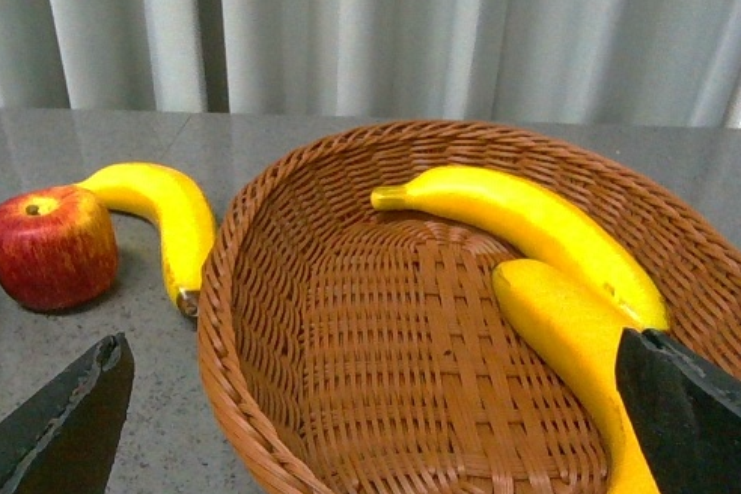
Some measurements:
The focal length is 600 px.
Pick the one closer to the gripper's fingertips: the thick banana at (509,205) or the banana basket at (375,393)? the banana basket
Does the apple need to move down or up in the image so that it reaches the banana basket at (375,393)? down
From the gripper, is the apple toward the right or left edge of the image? left
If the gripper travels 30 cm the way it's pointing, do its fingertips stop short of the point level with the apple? no
